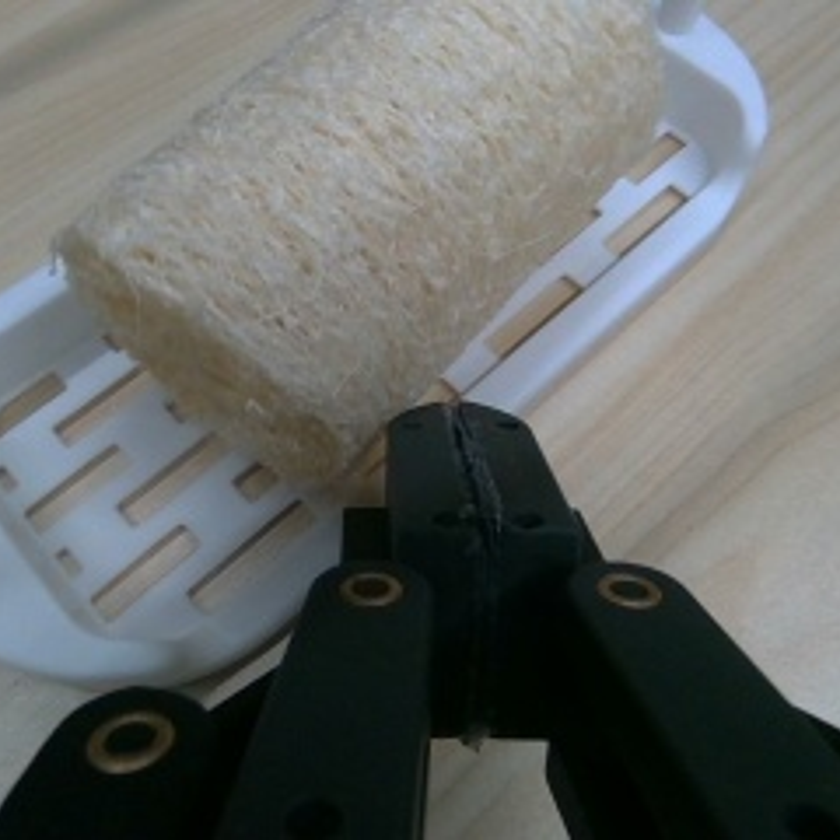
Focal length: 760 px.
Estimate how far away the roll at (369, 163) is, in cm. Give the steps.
Actual span: about 4.5 cm
Endpoints: (259, 67), (512, 289)
Apparent span = sqrt((512 - 259)^2 + (289 - 67)^2) = 337 px
Depth = focal length * actual span / apparent span = 760 * 4.5 / 337 = 10.1 cm
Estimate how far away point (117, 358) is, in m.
0.129
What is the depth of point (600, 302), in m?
0.133
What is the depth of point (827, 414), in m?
0.131
